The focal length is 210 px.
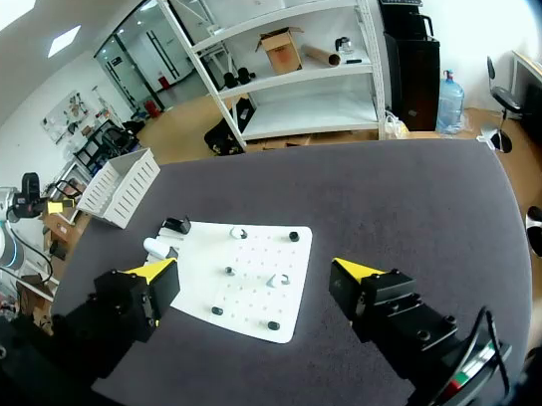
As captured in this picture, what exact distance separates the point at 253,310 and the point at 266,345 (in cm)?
5.0

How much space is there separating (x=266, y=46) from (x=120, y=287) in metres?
1.311

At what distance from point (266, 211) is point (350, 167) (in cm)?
15.9

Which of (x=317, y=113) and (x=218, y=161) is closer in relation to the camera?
(x=218, y=161)

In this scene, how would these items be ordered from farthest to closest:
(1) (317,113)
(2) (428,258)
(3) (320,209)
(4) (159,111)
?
(4) (159,111) > (1) (317,113) > (3) (320,209) > (2) (428,258)

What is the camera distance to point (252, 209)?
1.163ft

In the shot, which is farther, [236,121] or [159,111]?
[159,111]

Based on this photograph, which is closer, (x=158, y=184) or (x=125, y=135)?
(x=158, y=184)

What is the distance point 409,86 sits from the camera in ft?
3.393

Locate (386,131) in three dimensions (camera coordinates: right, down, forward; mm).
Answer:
(794, -472, 1230)

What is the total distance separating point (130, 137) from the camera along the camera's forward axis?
7.407 ft

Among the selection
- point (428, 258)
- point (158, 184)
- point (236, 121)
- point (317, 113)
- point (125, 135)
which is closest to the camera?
point (428, 258)

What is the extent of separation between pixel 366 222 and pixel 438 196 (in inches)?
5.09

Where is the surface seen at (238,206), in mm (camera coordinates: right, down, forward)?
(-57, 6, 369)

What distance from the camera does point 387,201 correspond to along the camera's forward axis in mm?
276

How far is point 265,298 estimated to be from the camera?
0.249 meters

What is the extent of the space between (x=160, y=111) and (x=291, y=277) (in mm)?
4843

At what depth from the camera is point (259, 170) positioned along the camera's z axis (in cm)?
40.9

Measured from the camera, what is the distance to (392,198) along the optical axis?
27.5cm

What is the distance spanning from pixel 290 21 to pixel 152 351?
1857 mm

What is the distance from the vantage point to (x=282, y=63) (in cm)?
109.8

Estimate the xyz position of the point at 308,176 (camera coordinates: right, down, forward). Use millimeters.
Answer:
(64, -45, 357)

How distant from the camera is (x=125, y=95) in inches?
127.52
